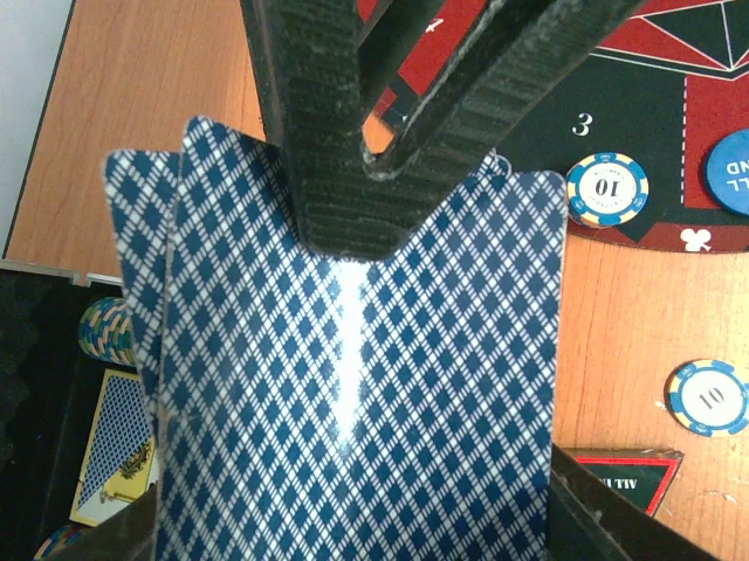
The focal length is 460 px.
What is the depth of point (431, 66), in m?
0.290
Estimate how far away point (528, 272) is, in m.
0.068
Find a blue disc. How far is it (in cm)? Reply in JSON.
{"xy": [727, 170], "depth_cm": 24.5}
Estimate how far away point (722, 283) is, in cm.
24.5
